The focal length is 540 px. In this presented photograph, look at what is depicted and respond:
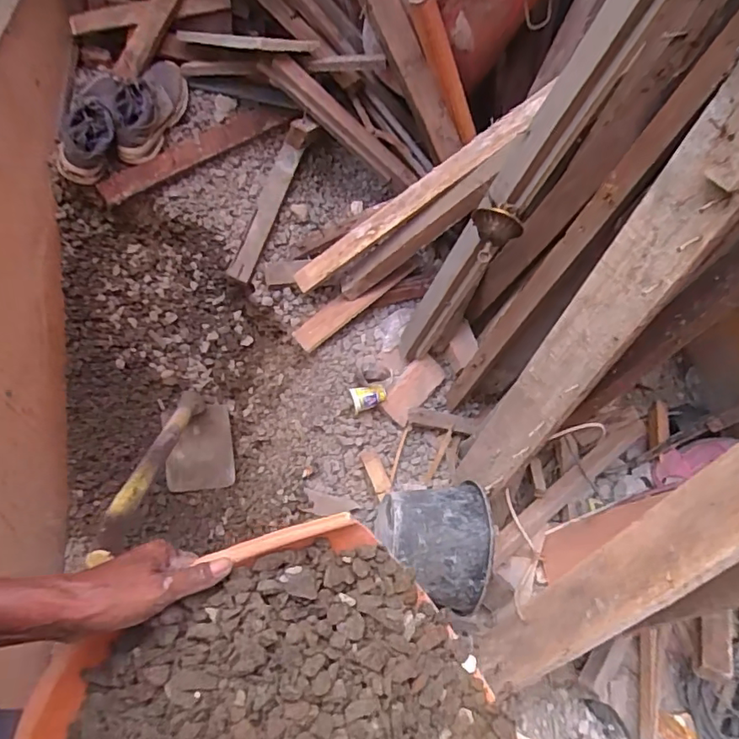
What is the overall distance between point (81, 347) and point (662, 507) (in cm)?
126.3

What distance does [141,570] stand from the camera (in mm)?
460

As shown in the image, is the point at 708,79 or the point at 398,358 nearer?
the point at 708,79

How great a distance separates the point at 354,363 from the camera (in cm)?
133.4

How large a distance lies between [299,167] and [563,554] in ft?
3.853

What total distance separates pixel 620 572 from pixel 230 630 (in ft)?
2.249

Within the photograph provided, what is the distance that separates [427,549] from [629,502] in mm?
550

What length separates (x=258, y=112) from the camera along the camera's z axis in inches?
53.97

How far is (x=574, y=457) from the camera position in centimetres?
143.8

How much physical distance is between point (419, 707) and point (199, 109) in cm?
140.6

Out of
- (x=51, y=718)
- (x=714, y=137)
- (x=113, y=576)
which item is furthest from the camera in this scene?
(x=714, y=137)

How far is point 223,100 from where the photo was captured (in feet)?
4.498

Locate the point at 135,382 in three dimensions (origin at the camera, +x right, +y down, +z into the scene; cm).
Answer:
(-58.4, 3.4, 135.3)

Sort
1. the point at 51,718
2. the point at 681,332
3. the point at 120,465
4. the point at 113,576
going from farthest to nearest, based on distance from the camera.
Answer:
the point at 120,465
the point at 681,332
the point at 51,718
the point at 113,576

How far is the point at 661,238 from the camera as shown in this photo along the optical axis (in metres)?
0.779

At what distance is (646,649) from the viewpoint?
117.1 cm

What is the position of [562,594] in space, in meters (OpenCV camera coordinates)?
(0.362, 0.422, 1.012)

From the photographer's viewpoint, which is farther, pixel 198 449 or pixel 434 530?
pixel 198 449

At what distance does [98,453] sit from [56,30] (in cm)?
101.8

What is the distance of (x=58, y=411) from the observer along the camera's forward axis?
1.240 meters

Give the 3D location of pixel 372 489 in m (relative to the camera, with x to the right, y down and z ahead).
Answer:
(0.006, 0.292, 1.309)

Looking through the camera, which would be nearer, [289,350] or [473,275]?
[473,275]

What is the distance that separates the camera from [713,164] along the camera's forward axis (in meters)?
0.663
